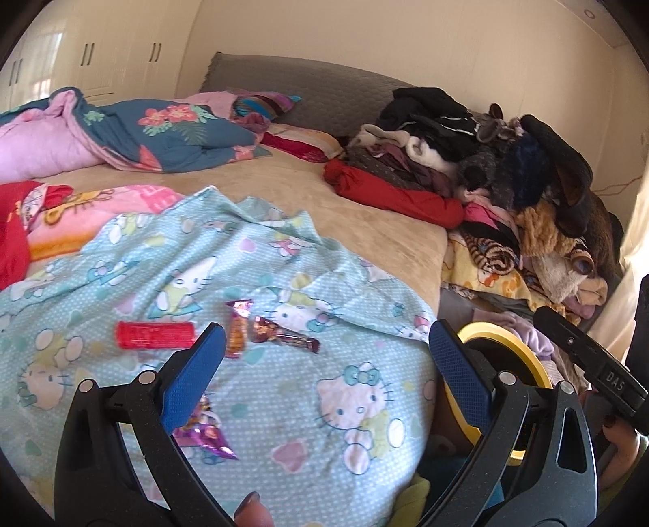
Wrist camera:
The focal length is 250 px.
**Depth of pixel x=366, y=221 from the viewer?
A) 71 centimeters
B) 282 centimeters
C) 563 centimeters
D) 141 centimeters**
A)

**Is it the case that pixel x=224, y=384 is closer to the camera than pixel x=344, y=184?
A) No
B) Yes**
B)

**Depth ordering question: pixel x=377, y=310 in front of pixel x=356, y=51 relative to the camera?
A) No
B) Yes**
B)

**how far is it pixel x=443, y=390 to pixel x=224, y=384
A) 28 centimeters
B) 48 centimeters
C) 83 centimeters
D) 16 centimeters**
A)

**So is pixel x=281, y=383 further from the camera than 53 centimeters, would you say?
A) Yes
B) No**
B)

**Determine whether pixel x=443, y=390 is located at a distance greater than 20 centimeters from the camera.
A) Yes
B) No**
A)

